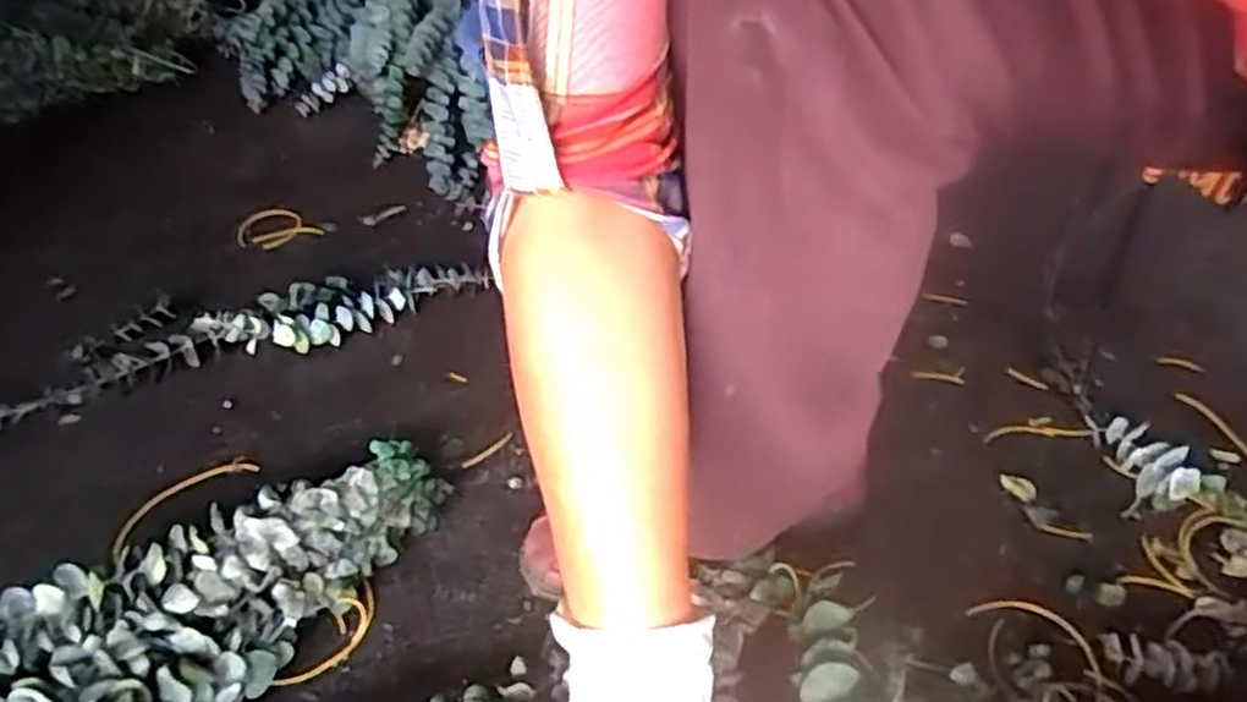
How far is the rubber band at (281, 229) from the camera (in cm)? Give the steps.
Edge pixels: (238, 245), (320, 224)
Real size: about 8.5 cm
Size in the image = sqrt((320 - 238)^2 + (245 - 224)^2) = 85 px
Focal length: about 900 px
Distance from the camera = focal length * real size / size in the image = 900 * 8.5 / 85 = 90.0 cm
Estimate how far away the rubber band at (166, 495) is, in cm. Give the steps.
Edge pixels: (107, 558), (255, 460)
Real size: about 12.4 cm
Size in the image = sqrt((255 - 107)^2 + (558 - 460)^2) = 178 px
Distance from the camera = focal length * real size / size in the image = 900 * 12.4 / 178 = 62.7 cm
